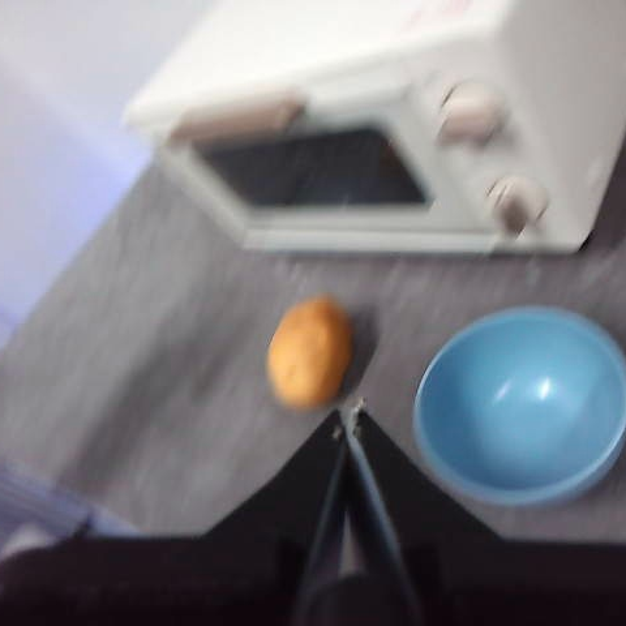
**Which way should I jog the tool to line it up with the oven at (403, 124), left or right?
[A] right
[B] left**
[A] right

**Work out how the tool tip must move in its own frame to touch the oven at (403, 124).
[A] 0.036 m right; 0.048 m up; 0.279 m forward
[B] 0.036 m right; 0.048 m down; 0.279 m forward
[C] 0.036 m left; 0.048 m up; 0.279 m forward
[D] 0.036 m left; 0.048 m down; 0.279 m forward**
[A] 0.036 m right; 0.048 m up; 0.279 m forward

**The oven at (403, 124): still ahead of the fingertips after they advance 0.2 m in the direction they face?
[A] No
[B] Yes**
[B] Yes

